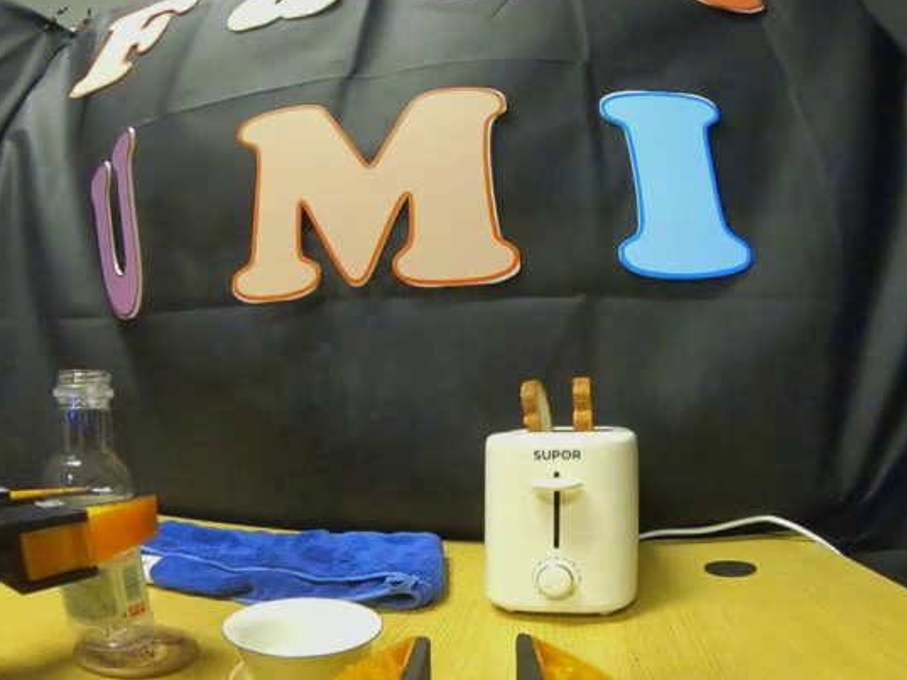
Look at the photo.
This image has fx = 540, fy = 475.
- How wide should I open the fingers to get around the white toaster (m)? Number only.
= 0.124
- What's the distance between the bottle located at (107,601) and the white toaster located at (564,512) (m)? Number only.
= 0.335
